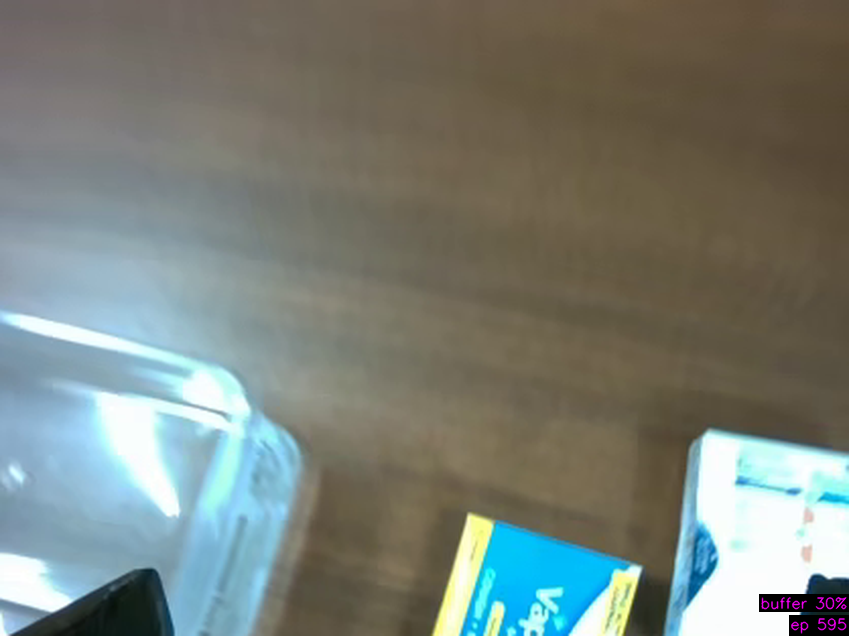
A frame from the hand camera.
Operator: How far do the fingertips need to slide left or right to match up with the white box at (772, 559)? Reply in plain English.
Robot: 4.4 in right, approximately.
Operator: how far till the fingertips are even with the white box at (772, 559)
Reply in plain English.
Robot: Still 5.6 in.
